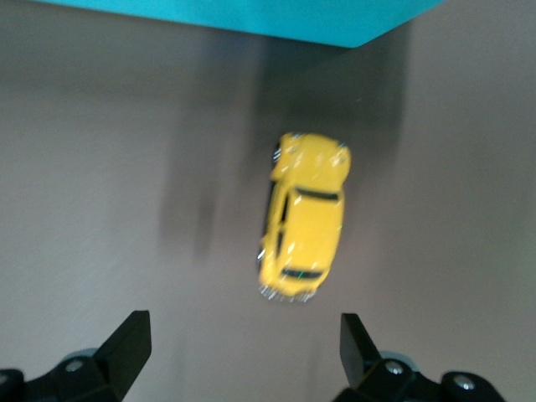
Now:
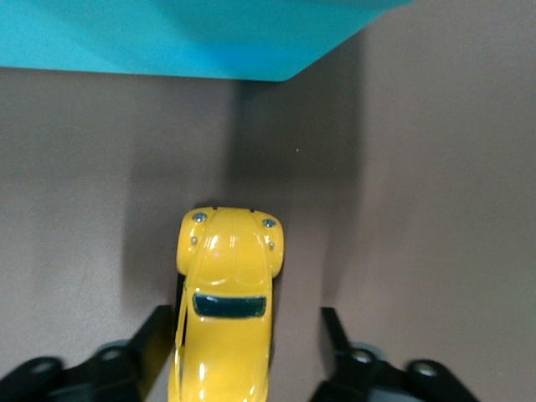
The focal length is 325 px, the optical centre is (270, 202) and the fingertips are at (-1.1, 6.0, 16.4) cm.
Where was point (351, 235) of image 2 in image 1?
[390, 168]
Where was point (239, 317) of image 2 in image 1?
[322, 202]
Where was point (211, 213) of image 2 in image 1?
[303, 133]
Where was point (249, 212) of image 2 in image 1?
[328, 136]
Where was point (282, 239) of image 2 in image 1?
[349, 158]
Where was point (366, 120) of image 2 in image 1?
[408, 84]
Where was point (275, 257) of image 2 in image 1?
[344, 169]
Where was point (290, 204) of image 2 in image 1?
[350, 139]
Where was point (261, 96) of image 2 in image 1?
[336, 58]
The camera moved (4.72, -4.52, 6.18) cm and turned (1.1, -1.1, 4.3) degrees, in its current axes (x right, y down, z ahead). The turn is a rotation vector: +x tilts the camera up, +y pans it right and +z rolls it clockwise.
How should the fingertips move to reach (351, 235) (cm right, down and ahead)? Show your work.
Same point in image 1: (390, 168)
Lens distortion: small
With the camera's turn undone = (390, 168) rotated by (-1.1, 1.1, -4.3) degrees = (394, 165)
Parallax in y = 165 - 235 = -70 px
Pixels from centre = 165 - 202 = -37 px
Depth = (focal length * move down - pixels from centre * move ahead) / parallax = (325 * (-4.52) - (-37) * 6.18) / (-70) = (-1469 - (-228.66)) / (-70) = -1240.34 / (-70) = 17.7 cm
Right of the camera = (x - centre x) * depth / focal length = (351 - 270) * 17.7 / 325 = 4.4 cm
Down from the camera = (y - centre y) * depth / focal length = (235 - 202) * 17.7 / 325 = 1.8 cm
From the fingertips = (right, down, depth) - fingertips = (4.4, 1.8, 17.7) - (-1.1, 6.0, 16.4) = (5.5, -4.2, 1.3) cm
Is that point where the fingertips would close? no
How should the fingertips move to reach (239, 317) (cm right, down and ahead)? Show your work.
Same point in image 1: (322, 202)
Lens distortion: small
With the camera's turn undone = (322, 202) rotated by (-1.1, 1.1, -4.3) degrees = (329, 204)
Parallax in y = 204 - 317 = -113 px
Pixels from centre = 204 - 202 = 2 px
Depth = (focal length * move down - pixels from centre * move ahead) / parallax = (325 * (-4.52) - 2 * 6.18) / (-113) = (-1469 - 12.36) / (-113) = -1481.36 / (-113) = 13.1 cm
Right of the camera = (x - centre x) * depth / focal length = (239 - 270) * 13.1 / 325 = -1.2 cm
Down from the camera = (y - centre y) * depth / focal length = (317 - 202) * 13.1 / 325 = 4.6 cm
From the fingertips = (right, down, depth) - fingertips = (-1.2, 4.6, 13.1) - (-1.1, 6.0, 16.4) = (-0.1, -1.4, -3.3) cm
Is that point where the fingertips would close? maybe
